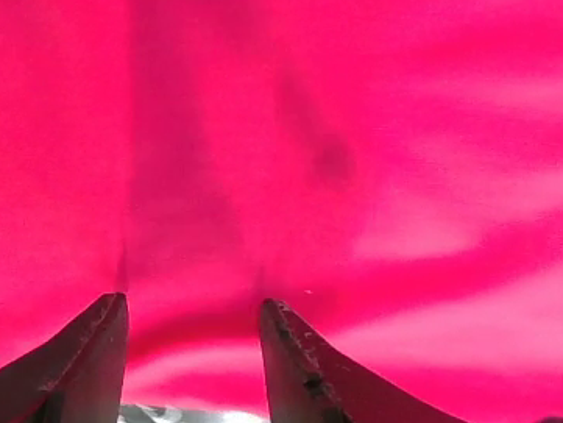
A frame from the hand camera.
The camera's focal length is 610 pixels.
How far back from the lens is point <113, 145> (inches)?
5.2 inches.
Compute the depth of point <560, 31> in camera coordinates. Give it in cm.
12.4 centimetres.
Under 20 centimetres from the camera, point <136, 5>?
Yep.
